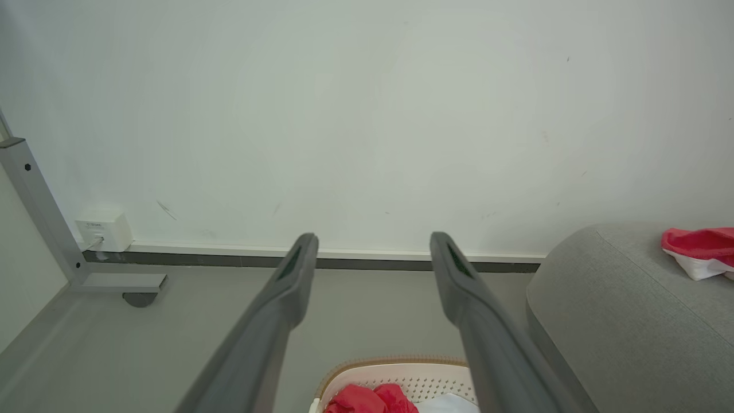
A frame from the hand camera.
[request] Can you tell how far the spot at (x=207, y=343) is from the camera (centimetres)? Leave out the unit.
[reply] 58.8
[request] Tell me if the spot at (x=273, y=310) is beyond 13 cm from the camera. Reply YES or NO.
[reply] NO
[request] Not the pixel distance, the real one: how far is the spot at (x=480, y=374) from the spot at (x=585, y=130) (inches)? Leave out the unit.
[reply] 32.4
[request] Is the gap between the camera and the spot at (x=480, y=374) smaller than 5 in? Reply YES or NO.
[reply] YES
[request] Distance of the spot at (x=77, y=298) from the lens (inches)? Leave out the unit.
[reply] 24.2
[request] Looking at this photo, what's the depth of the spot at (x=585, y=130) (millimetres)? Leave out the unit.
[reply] 664
